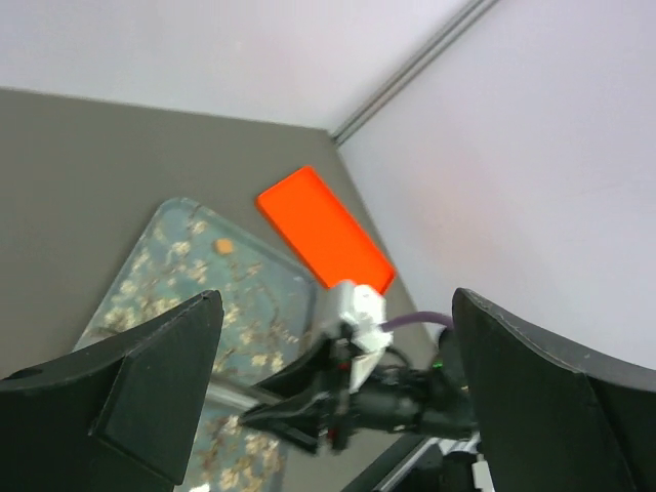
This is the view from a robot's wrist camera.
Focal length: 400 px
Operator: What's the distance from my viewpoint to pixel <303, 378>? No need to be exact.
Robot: It's roughly 0.36 m from the lens.
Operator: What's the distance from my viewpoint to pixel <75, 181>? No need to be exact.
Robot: It's roughly 0.55 m from the lens.
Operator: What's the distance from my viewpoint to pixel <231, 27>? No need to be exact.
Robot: It's roughly 0.62 m from the lens.
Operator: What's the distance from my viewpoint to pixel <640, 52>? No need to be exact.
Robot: It's roughly 0.66 m from the lens.
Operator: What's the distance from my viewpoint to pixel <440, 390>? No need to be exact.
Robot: It's roughly 0.31 m from the lens.
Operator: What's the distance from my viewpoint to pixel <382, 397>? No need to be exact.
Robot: It's roughly 0.33 m from the lens.
